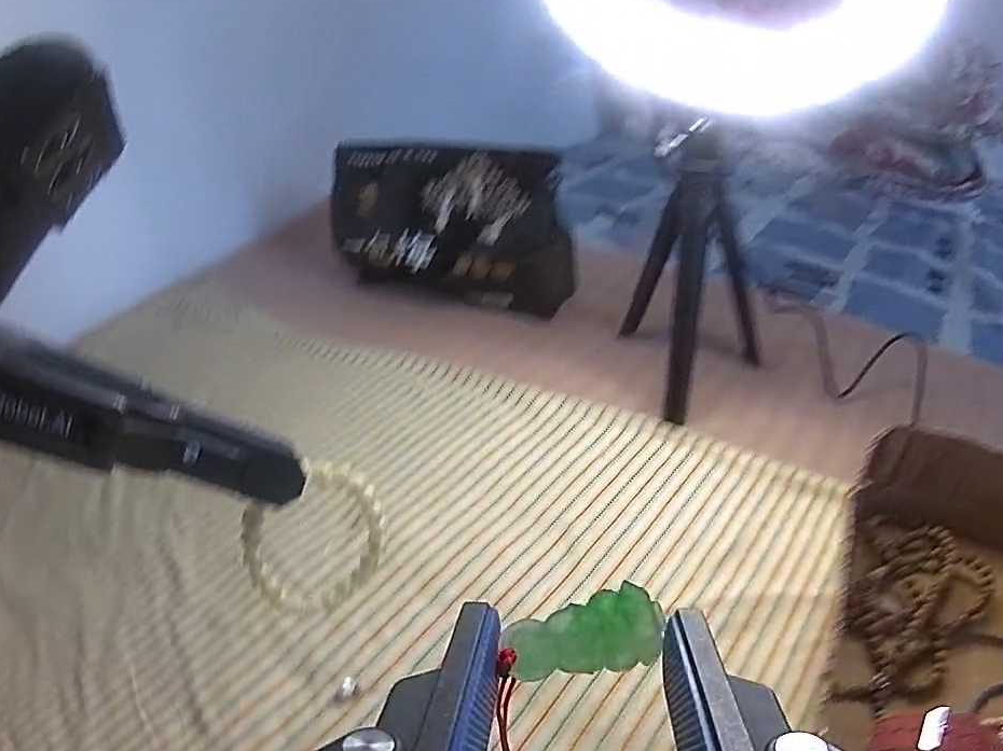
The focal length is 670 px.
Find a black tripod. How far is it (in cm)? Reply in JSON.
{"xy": [696, 204], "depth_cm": 41.2}
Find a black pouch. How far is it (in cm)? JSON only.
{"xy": [450, 218], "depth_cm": 54.3}
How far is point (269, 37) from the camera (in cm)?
59.5
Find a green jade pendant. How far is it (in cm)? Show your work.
Pixel: (612, 631)
Edge pixels: (577, 605), (594, 673)
Size in pixels = √((594 - 577)² + (673 - 605)²) = 70 px
Real size ≈ 1.3 cm
Distance from the camera = focal length × real size / size in pixels = 670 × 1.3 / 70 = 12.4 cm
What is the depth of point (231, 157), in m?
0.637
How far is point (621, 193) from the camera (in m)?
0.897
